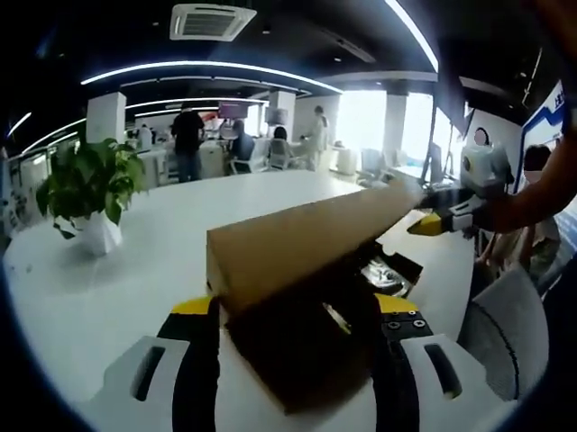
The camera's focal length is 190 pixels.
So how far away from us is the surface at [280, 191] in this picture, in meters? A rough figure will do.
Roughly 0.86 m.
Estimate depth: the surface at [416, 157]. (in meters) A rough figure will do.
Its depth is about 3.87 m.
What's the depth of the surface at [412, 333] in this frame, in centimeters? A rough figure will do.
Approximately 6 cm.
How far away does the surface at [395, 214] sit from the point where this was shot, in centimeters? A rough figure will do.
Roughly 19 cm.
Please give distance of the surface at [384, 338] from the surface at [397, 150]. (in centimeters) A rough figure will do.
My estimate is 444 cm.
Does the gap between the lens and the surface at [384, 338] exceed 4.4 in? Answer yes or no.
No
